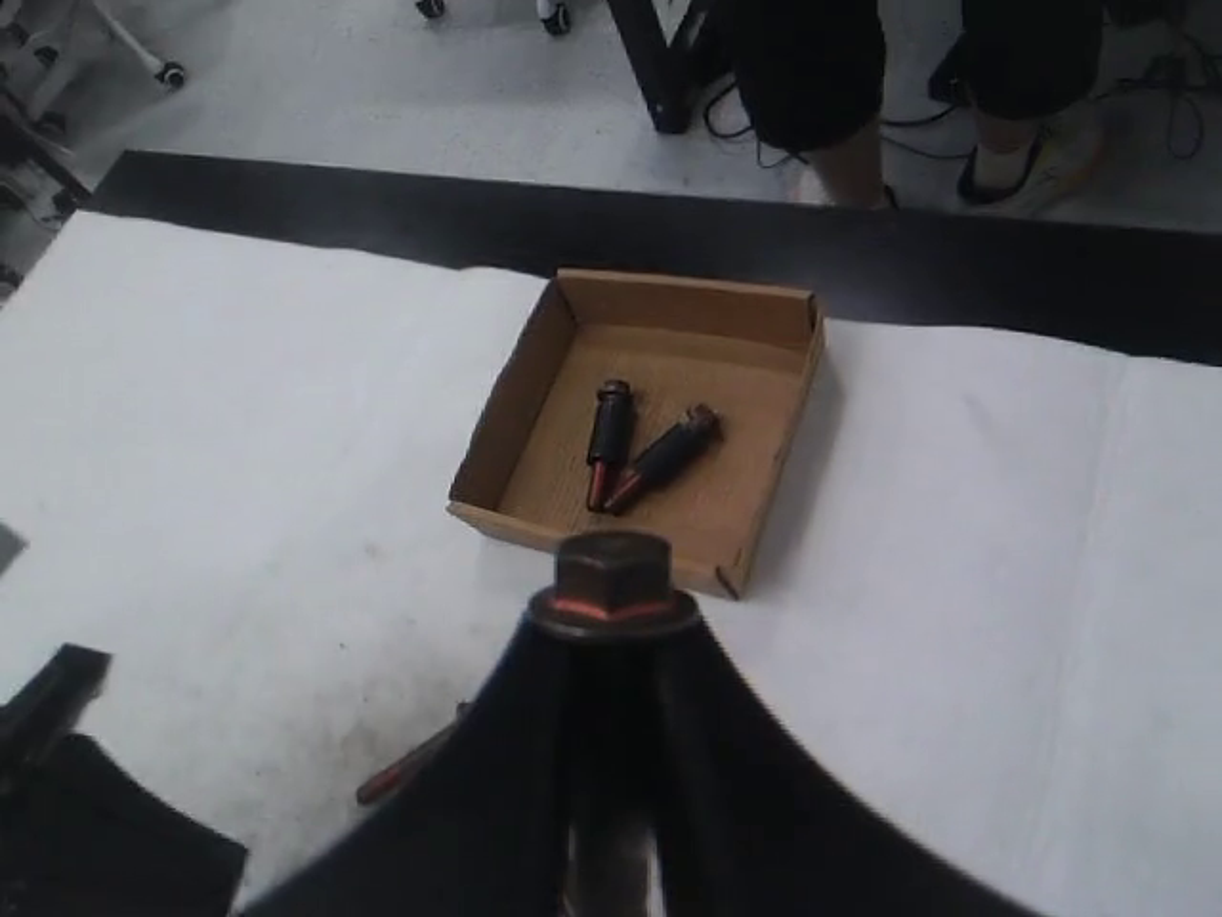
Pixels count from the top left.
Input: which way should the white cloth near (978, 619) move sideways to be horizontally centered in the image? one word please.
Options: left | right
Output: left
Input: Which way across the photo must the brown cardboard box near (736, 348) be dragged so that it reaches the white cloth near (978, 619)? Answer right or left.
Options: right | left
Output: right
Input: Which is it for the rusty bolt near (608, 572) to reach the brown cardboard box near (736, 348): farther from the camera, or closer to it?
Options: farther | closer
Output: farther
Input: Find the rusty bolt near (608, 572) in the image. Is the white cloth near (978, 619) to the right or left of it?
Options: left | right
Output: right
Input: The rusty bolt near (608, 572) stays put while the white cloth near (978, 619) is moved to it. Is that move closer to the camera or farther from the camera?
Options: farther | closer
Output: closer
